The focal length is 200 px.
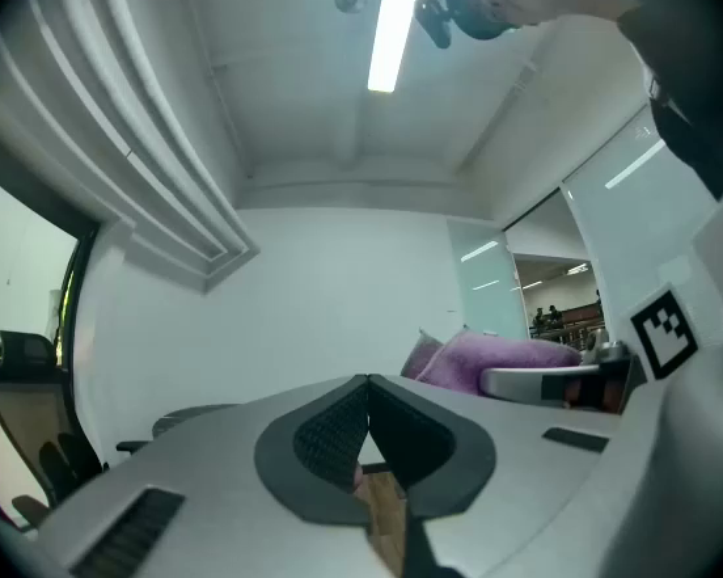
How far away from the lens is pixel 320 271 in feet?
5.504

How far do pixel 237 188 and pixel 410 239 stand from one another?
1901 millimetres

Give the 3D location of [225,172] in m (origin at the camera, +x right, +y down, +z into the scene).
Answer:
(-1.312, -1.110, 1.515)

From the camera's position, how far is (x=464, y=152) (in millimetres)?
2109

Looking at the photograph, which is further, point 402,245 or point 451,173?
point 451,173

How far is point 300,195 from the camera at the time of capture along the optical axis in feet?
6.277

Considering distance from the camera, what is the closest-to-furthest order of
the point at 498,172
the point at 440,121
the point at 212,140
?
the point at 212,140 < the point at 440,121 < the point at 498,172

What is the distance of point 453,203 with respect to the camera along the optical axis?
2093mm

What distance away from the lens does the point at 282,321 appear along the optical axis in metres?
1.562

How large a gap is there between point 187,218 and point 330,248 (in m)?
1.150

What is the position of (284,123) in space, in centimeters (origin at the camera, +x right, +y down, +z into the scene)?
(-78.6, -165.9, 156.3)

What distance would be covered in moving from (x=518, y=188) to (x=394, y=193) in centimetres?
153.4

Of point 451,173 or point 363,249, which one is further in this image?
point 451,173

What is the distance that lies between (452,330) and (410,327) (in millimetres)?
408

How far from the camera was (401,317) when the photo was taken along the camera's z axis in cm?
165.6

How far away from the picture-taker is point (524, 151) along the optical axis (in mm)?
1577

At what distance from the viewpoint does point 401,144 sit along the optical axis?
6.663 feet

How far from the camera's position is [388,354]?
1585 millimetres

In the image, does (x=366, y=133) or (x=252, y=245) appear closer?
(x=252, y=245)

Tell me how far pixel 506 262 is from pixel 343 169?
214.0 cm

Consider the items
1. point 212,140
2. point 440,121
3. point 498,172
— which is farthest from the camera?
point 498,172

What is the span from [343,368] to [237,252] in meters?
1.389

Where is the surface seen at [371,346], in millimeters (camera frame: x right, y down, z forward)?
(79, 474, 1586)
